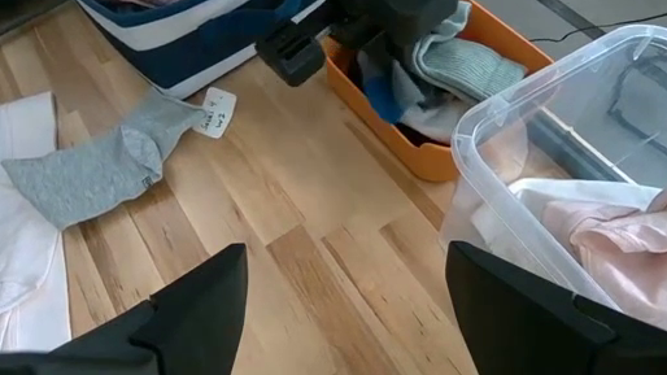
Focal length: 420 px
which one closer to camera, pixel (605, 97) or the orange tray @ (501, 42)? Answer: I'd say pixel (605, 97).
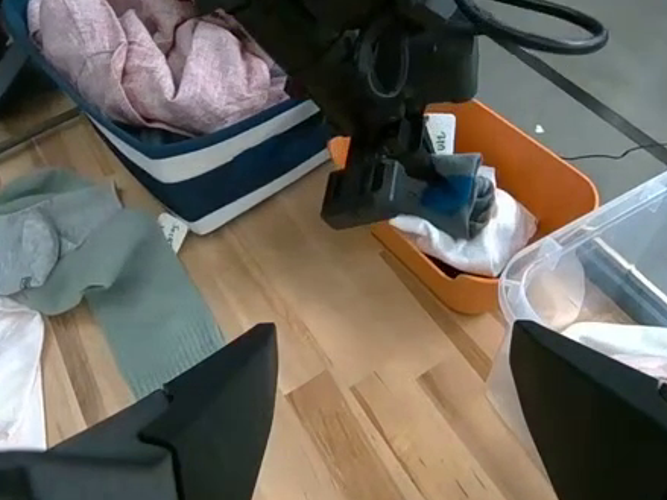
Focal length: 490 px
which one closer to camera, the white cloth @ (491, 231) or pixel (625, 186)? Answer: I'd say the white cloth @ (491, 231).
